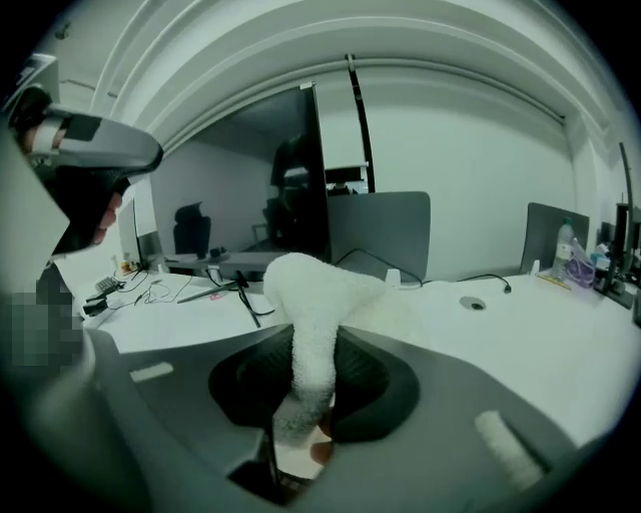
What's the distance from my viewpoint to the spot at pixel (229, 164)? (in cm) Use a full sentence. The camera is separated from the spot at pixel (229, 164) by 23.4 centimetres.
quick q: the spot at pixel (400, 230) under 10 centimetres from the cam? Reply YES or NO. NO
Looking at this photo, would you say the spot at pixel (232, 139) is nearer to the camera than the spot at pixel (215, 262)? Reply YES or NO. YES
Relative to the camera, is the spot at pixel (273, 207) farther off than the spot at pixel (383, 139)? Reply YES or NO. NO
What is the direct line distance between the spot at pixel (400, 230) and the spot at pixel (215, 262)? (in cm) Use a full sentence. The distance separating the spot at pixel (400, 230) and the spot at pixel (215, 262) is roughly 42.3 centimetres.
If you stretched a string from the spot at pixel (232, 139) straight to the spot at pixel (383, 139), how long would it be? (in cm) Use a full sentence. The spot at pixel (383, 139) lies at a distance from the spot at pixel (232, 139) of about 48.8 centimetres.
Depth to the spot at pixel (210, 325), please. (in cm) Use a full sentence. The picture puts the spot at pixel (210, 325) at a depth of 25.1 centimetres.
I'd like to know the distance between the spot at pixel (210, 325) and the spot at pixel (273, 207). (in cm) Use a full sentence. The estimated distance from the spot at pixel (273, 207) to the spot at pixel (210, 325) is 27.0 centimetres.
